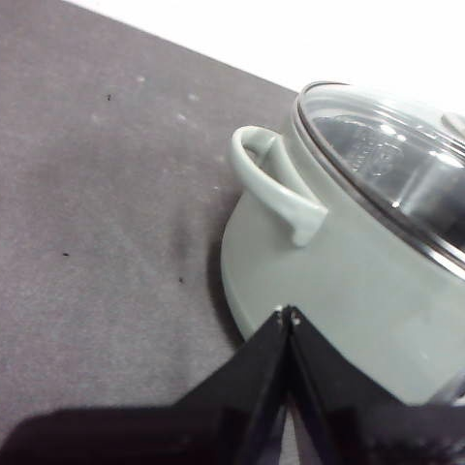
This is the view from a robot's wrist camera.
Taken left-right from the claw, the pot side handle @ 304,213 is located 0.8 cm to the right.
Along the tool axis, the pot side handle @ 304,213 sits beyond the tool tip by 8.0 cm.
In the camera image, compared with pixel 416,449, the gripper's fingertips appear higher.
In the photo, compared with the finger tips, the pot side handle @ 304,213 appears higher.
